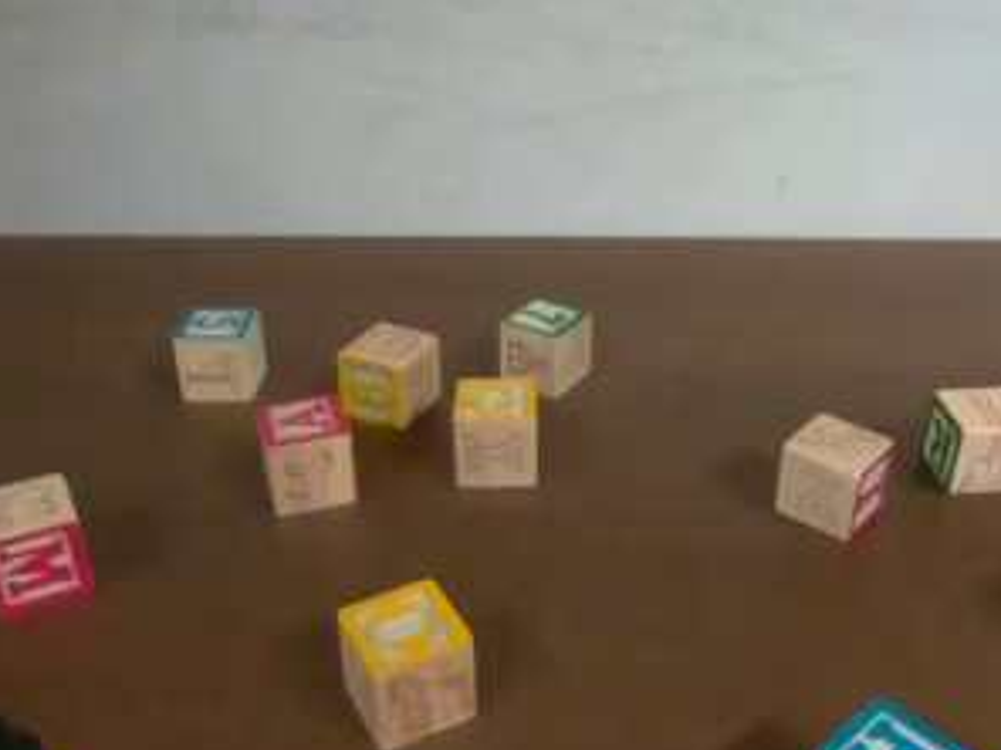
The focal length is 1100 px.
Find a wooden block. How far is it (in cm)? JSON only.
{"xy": [28, 535], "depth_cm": 35.0}
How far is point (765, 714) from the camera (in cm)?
32.9
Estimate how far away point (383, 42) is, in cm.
57.6
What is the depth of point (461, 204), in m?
0.62
